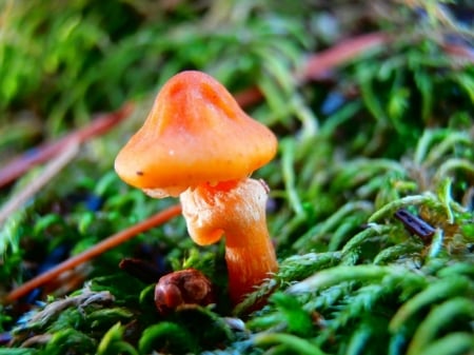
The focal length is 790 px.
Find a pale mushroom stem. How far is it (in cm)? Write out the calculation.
Position in the image: (236, 229)
Opposite edges: (208, 184), (259, 283)
Span in pixels = √((259 - 208)² + (283 - 184)²) = 111 px
Actual span ≈ 1.0 cm
Distance from the camera = focal length × actual span / span in pixels = 790 × 1.0 / 111 = 7.1 cm
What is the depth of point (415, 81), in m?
0.10
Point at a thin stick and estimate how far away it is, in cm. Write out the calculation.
Position in the image: (96, 251)
Opposite edges: (5, 299), (180, 206)
Span in pixels = √((180 - 5)² + (299 - 206)²) = 198 px
Actual span ≈ 2.1 cm
Distance from the camera = focal length × actual span / span in pixels = 790 × 2.1 / 198 = 8.4 cm
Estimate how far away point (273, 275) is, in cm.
7.0
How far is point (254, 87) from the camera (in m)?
0.11
